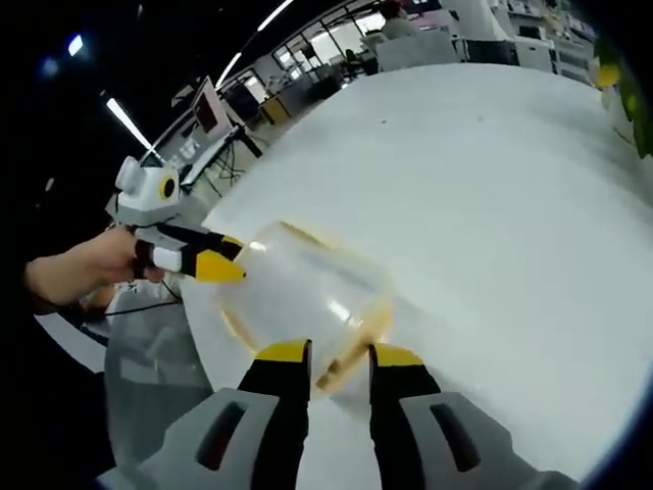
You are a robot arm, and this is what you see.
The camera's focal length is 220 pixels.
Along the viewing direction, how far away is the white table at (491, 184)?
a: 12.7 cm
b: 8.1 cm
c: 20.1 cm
c
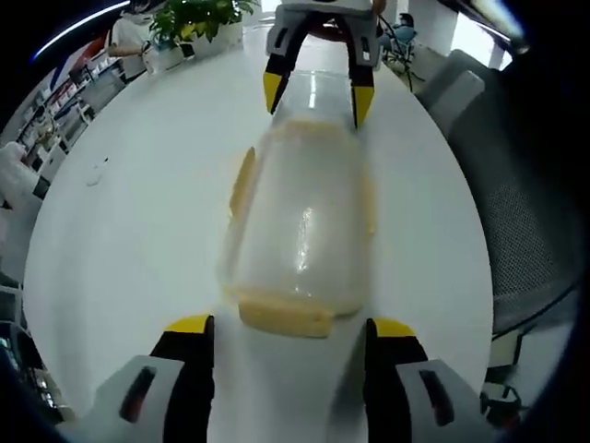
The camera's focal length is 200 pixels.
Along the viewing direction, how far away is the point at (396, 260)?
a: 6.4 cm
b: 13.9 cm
b
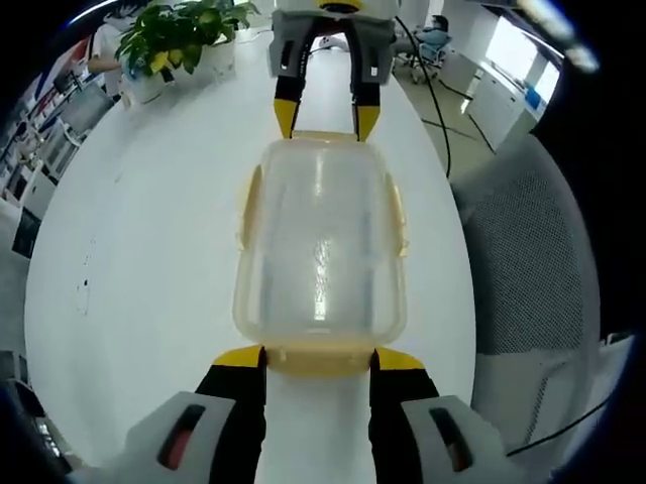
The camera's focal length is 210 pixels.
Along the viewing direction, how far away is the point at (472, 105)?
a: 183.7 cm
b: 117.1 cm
a
